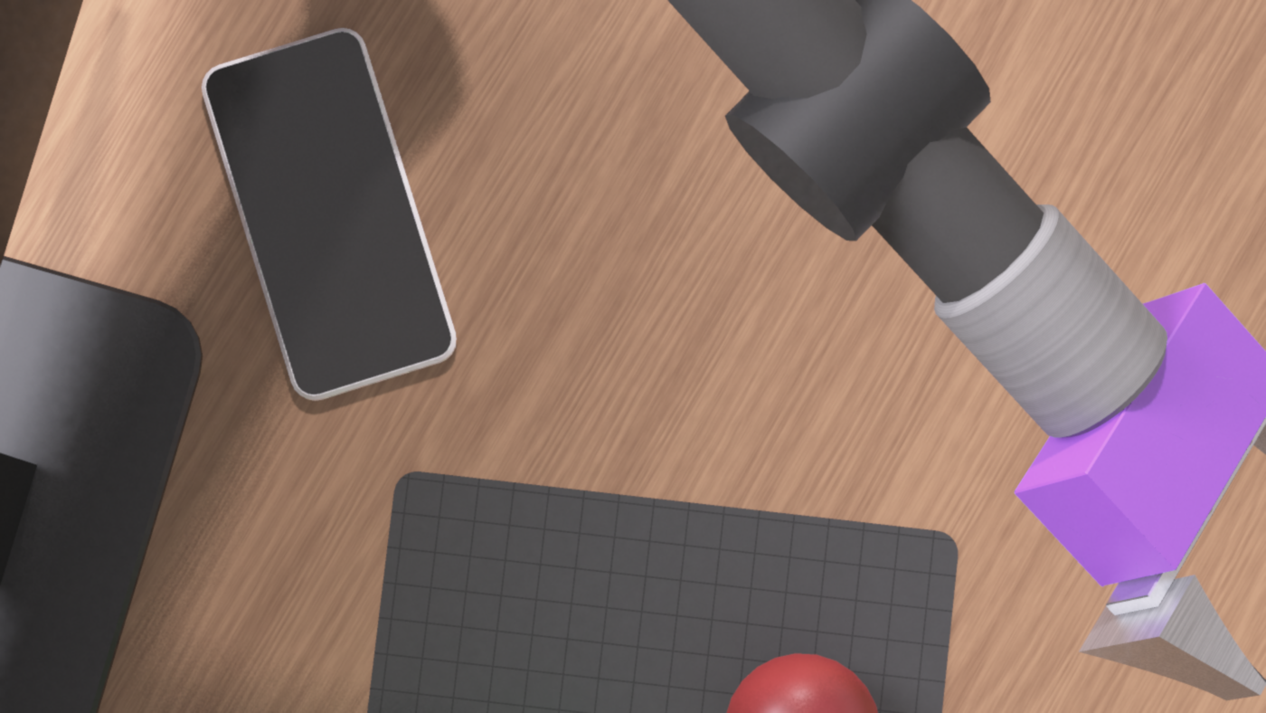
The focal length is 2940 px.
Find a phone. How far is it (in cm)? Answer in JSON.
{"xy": [328, 213], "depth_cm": 127.3}
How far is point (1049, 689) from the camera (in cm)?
126.7
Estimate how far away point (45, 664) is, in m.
1.251
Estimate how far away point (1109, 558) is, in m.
1.018
